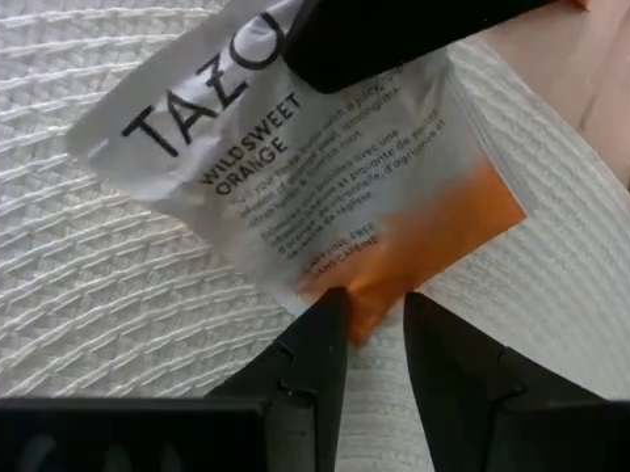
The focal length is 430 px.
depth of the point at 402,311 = 104 mm.
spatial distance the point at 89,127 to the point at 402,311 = 78 mm.
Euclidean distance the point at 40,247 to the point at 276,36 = 60 mm.
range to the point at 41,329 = 81 mm.
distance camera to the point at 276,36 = 82 mm.
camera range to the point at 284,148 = 89 mm.
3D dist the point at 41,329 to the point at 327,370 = 54 mm.
